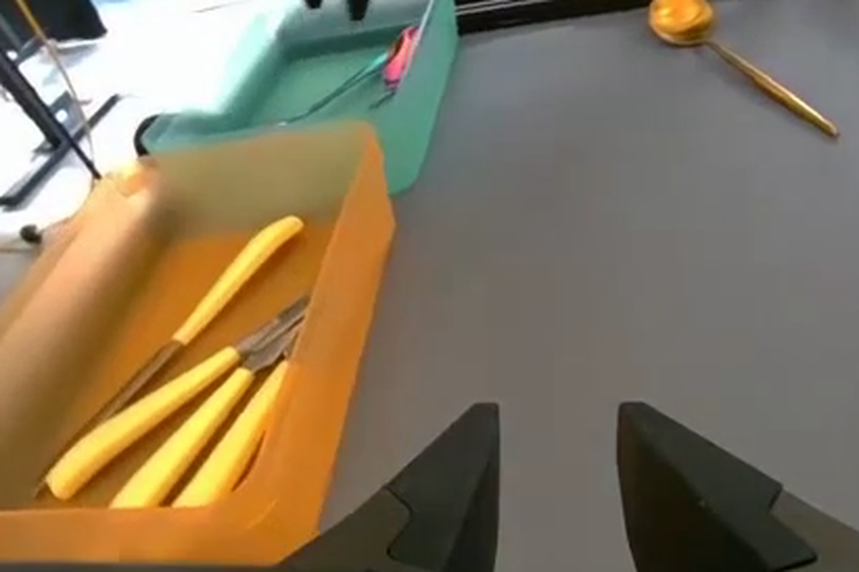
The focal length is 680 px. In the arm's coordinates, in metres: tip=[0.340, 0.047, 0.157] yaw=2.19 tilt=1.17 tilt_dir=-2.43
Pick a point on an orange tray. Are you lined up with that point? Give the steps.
Orange tray: at (132, 261)
Going straight down, the gripper lands: below the image
Gap right in the image ≈ -0.280 m
Gap up in the image ≈ 0.273 m
Image right, in the arm's axes = (cos(yaw), sin(yaw)) = (cos(2.19), sin(2.19)) = (-0.580, 0.814)
Image up, in the arm's axes = (-sin(yaw), cos(yaw)) = (-0.814, -0.580)
Move = gap right · image right + gap up · image up = -0.280 · (-0.580, 0.814) + 0.273 · (-0.814, -0.580) = (-0.060, -0.386) m
New position = tip + move = (0.340, 0.047) + (-0.060, -0.386) = (0.280, -0.339) m
Length of the move = √((-0.060)² + (-0.386)²) = 0.391 m
Lined up (within 0.02 m)? 0.391 ≥ 0.02, so no
